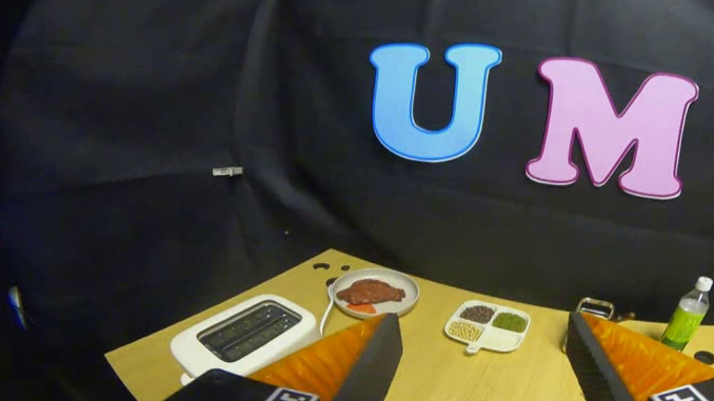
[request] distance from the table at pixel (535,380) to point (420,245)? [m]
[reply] About 0.474 meters
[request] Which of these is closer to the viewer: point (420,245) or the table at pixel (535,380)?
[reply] The table at pixel (535,380)
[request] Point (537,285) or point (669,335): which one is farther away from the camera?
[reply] Point (537,285)
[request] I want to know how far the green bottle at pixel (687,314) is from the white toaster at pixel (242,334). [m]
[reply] About 0.683 meters
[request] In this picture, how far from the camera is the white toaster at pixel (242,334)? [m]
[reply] About 0.396 meters
